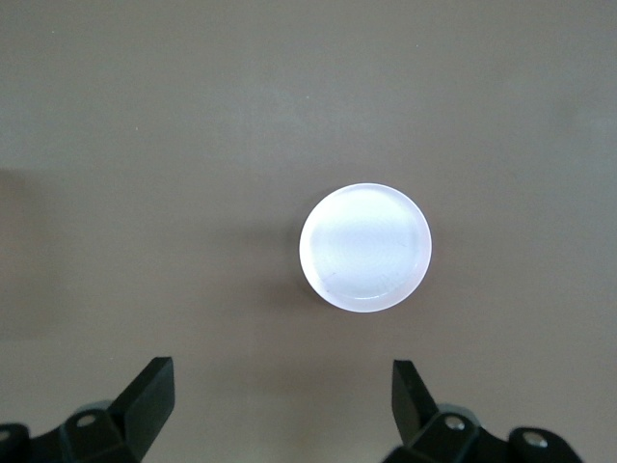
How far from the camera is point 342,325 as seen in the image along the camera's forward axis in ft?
1.85

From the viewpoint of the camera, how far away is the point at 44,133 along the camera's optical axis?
1.700ft

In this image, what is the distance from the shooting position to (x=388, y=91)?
0.51 m

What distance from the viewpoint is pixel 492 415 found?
58.7cm

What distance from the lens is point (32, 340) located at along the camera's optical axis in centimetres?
56.7

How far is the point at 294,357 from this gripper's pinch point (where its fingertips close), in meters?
0.43

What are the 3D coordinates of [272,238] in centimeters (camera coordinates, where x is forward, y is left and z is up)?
(54.2, 5.6, -0.8)

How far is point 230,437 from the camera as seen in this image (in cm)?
59.4

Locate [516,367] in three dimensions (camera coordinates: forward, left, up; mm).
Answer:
(574, -319, -209)

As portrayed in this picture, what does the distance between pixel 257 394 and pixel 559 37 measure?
2.197ft

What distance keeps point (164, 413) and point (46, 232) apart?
0.52 m

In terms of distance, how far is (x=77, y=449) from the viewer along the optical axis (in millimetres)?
95

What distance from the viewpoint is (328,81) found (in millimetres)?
507

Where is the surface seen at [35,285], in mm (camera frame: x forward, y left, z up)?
(553, 413, -78)

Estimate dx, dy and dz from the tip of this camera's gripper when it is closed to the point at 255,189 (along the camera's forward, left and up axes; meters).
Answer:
(0.367, 0.067, 0.122)

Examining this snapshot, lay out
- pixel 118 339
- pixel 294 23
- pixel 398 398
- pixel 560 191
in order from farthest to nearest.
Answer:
pixel 118 339 > pixel 560 191 > pixel 294 23 > pixel 398 398

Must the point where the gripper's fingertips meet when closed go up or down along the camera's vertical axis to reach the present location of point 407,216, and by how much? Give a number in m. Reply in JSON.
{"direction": "up", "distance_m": 0.083}

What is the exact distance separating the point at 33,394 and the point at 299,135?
1.889ft

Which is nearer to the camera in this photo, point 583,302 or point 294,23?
point 294,23

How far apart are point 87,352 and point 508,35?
2.501 feet

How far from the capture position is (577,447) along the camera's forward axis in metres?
0.59

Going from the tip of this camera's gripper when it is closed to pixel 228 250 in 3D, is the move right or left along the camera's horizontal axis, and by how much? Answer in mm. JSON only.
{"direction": "left", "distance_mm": 110}

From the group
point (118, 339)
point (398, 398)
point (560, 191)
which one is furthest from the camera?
point (118, 339)

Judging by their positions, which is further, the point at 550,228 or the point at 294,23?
the point at 550,228

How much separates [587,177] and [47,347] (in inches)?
33.09

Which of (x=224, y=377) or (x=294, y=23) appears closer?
(x=294, y=23)

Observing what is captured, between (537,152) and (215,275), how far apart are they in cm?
49.3
